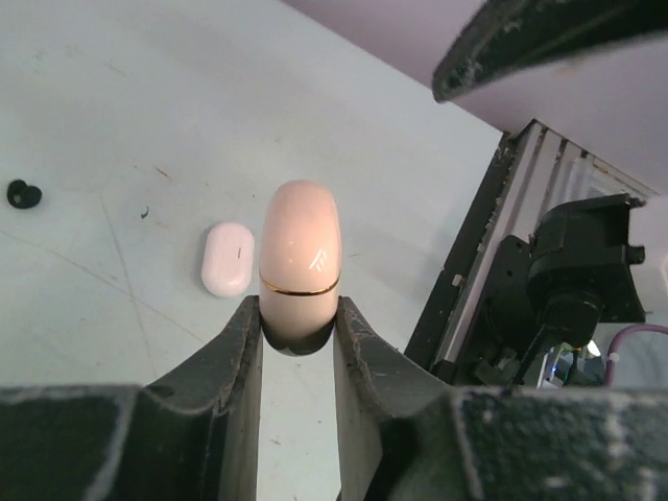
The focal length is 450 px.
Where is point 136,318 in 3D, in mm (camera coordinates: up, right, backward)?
(-52, -150, -332)

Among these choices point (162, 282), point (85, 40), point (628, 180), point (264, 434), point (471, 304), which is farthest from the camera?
point (628, 180)

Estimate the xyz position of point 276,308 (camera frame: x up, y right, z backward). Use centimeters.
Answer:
(-1.5, -1.5, -11.7)

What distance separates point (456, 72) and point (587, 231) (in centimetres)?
22.8

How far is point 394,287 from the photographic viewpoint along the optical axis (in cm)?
41.6

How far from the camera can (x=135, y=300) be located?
1.112 feet

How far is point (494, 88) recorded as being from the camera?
600 millimetres

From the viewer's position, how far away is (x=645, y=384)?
440mm

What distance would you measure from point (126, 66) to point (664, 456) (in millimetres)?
526

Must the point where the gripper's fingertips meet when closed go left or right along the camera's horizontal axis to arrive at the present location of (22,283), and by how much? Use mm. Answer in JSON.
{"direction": "left", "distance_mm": 222}

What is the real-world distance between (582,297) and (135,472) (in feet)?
1.058

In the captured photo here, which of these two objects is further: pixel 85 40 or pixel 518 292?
pixel 85 40

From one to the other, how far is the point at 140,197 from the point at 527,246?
15.06 inches

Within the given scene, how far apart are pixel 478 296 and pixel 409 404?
1.274 feet

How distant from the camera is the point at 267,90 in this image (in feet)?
1.625

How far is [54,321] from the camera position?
31.4 cm

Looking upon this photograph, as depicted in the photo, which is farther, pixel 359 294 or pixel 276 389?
pixel 359 294

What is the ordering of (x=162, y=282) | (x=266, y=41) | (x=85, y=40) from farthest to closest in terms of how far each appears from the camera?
(x=266, y=41) > (x=85, y=40) > (x=162, y=282)

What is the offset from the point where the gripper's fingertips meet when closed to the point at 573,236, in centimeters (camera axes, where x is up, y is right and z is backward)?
(2.8, 17.7, -17.2)

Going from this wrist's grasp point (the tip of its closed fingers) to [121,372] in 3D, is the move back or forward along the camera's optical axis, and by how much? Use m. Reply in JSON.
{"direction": "forward", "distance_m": 0.162}

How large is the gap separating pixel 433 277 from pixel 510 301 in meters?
0.072

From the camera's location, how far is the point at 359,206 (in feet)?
1.481

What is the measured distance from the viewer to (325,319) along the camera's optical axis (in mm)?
121

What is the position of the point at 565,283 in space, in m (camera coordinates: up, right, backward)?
(-0.023, 0.157, -0.314)

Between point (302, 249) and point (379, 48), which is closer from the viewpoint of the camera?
point (302, 249)

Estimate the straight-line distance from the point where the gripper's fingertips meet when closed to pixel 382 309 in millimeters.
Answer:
259

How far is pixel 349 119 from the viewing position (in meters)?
0.510
